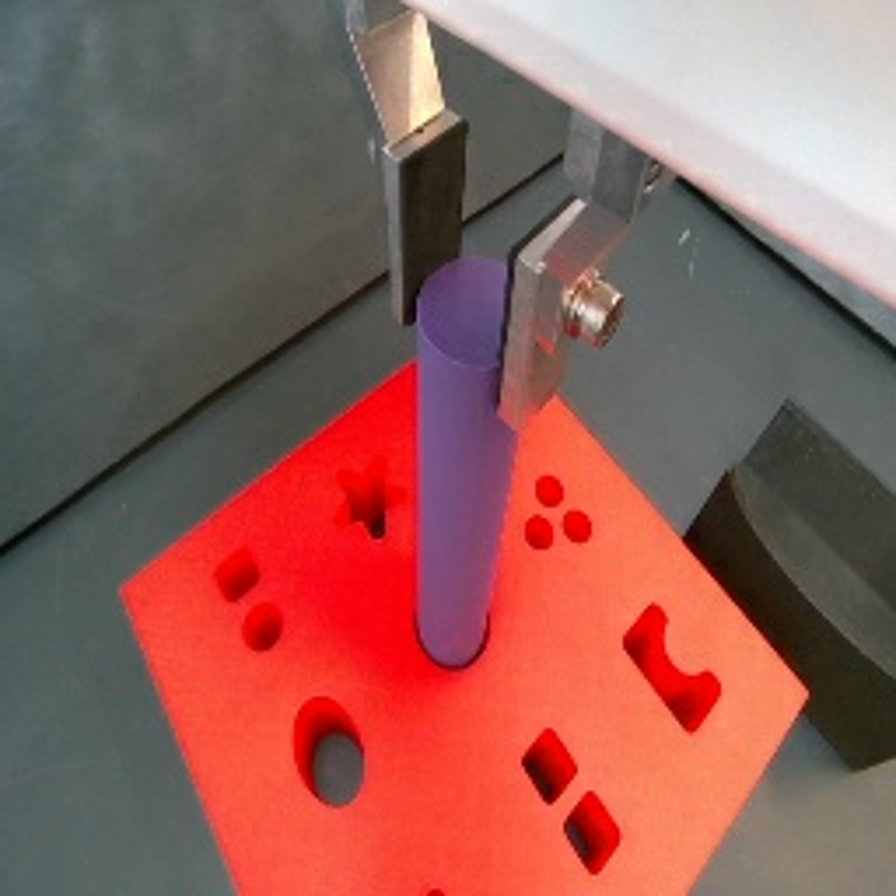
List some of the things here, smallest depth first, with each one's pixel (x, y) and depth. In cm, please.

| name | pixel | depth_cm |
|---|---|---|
| red board with holes | [617, 715] | 23.9 |
| black curved block | [803, 537] | 32.7 |

